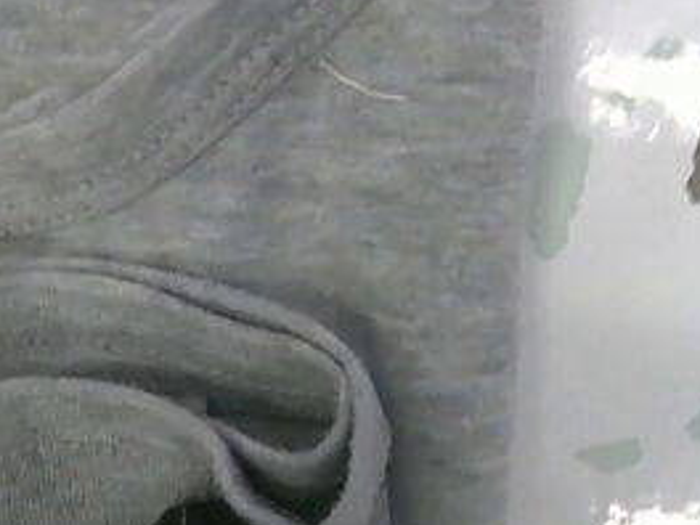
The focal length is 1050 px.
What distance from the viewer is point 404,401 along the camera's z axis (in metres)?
0.145

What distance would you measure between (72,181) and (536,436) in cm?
7.3

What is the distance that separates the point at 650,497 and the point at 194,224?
72mm

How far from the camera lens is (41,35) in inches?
5.59

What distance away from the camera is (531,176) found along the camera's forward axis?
0.140 m

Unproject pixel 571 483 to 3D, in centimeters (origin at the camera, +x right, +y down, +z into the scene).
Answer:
(3.0, 3.0, 14.5)

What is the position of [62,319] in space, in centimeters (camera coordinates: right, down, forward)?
(-4.1, 0.8, 14.6)

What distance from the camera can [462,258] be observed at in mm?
141

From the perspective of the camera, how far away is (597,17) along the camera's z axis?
137mm

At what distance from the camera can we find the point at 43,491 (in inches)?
5.85

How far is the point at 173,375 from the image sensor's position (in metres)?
0.148

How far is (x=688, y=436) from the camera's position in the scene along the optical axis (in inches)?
5.60

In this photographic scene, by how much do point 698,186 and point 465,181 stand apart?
0.094 feet

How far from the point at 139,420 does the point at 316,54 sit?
0.181 feet

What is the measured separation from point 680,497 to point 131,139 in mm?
89

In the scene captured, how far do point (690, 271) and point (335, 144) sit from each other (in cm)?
4.8

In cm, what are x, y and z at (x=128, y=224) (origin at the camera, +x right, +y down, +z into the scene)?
(-3.1, -0.5, 14.5)

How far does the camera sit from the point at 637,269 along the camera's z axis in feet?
0.460
